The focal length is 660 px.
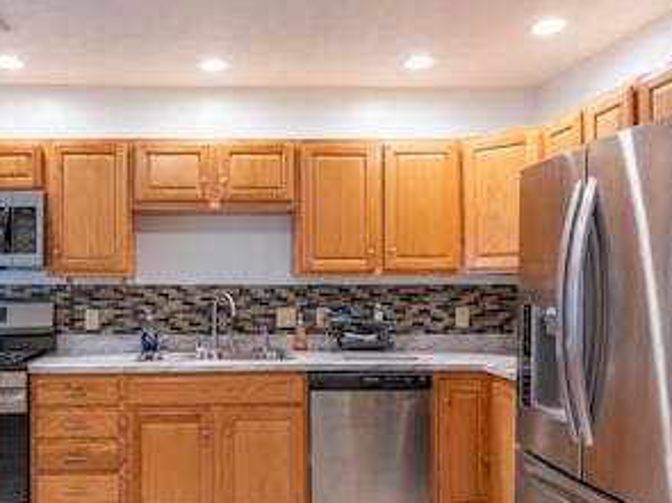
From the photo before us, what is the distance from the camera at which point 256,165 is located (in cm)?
375

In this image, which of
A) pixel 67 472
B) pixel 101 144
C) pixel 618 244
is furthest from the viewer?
pixel 101 144

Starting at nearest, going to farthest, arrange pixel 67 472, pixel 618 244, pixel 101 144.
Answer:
pixel 618 244 → pixel 67 472 → pixel 101 144

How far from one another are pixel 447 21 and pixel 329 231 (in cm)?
120

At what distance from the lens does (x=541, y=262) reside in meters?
2.42

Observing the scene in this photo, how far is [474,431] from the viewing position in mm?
3488

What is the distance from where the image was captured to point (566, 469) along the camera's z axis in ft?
7.27

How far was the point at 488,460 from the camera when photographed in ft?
11.3

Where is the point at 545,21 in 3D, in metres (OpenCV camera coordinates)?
(0.90, -1.01, 3.32)

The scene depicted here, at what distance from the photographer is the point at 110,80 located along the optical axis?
3.72 m

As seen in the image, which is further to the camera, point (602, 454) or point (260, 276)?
point (260, 276)

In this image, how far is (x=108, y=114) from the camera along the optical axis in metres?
3.82

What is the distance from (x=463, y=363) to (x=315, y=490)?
3.28ft

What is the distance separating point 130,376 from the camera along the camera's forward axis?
3148 millimetres

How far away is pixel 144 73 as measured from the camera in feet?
12.0

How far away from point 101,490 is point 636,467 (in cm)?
235

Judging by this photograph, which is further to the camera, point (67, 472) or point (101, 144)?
point (101, 144)

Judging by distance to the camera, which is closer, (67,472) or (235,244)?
(67,472)

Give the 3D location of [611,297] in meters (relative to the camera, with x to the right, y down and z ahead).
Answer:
(0.74, 0.14, 2.00)

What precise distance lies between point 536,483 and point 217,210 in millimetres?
2207

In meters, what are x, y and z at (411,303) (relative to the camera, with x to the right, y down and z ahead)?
(0.43, 0.33, 4.13)

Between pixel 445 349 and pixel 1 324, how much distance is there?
2.64m

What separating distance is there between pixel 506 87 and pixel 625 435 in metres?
2.82
